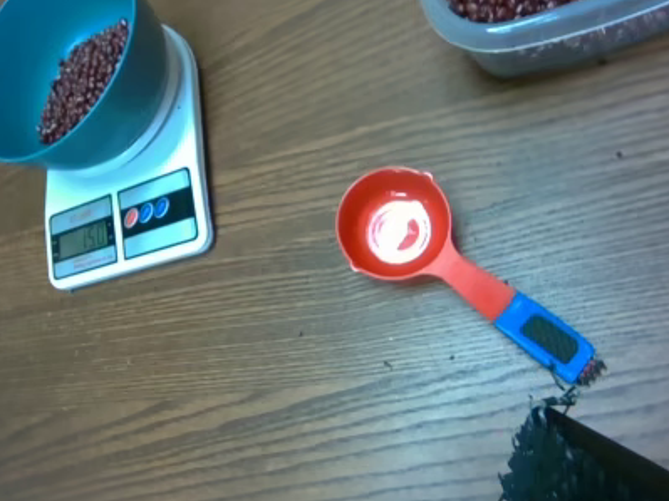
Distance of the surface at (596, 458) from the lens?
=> 0.081 m
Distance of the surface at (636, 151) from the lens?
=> 0.310 m
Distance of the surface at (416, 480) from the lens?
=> 0.305 m
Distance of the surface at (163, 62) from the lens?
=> 0.372 m
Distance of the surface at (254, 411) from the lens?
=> 0.346 m
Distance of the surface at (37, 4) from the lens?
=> 0.396 m
